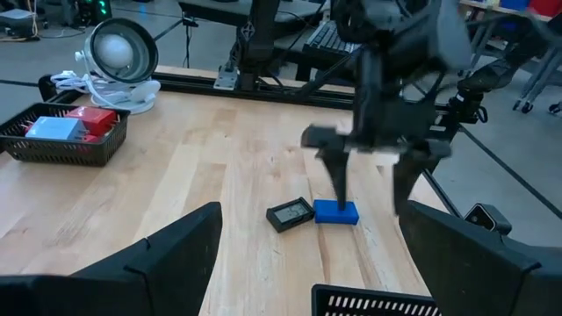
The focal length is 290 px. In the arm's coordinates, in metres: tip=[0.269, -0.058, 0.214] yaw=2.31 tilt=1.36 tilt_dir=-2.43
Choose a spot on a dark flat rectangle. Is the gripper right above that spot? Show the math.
Dark flat rectangle: at (290, 213)
Spot straight below the gripper: below the image
Error right in the image ≈ 0.028 m
Error up in the image ≈ 0.215 m
Image right, in the arm's axes = (cos(yaw), sin(yaw)) = (cos(2.31), sin(2.31)) = (-0.674, 0.739)
Image up, in the arm's axes = (-sin(yaw), cos(yaw)) = (-0.739, -0.674)
Move = error right × image right + error up × image up = 0.028 × (-0.674, 0.739) + 0.215 × (-0.739, -0.674) = (-0.178, -0.124) m
Goal = tip + move = (0.269, -0.058) + (-0.178, -0.124) = (0.091, -0.182) m
Length of the move = √((-0.178)² + (-0.124)²) = 0.217 m
Lined up (within 0.02 m)? 0.217 ≥ 0.02, so no
